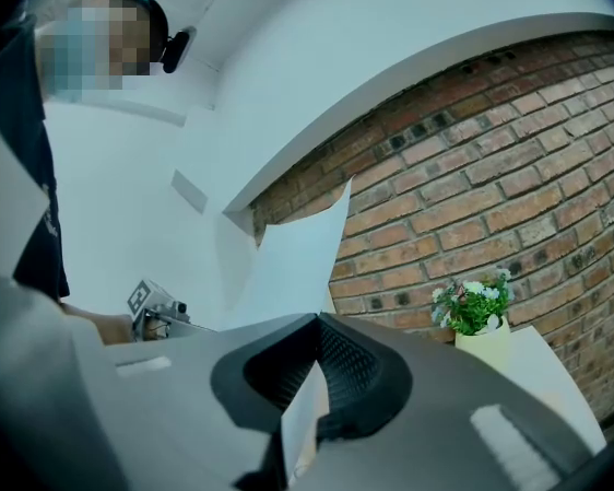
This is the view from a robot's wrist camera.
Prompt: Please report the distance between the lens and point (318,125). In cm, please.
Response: 39.5

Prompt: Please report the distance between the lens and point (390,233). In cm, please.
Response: 41.2

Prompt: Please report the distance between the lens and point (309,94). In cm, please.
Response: 37.1

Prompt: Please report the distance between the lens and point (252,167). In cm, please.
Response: 55.8

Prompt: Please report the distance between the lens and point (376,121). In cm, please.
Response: 40.1

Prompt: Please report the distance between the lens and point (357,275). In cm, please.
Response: 48.2

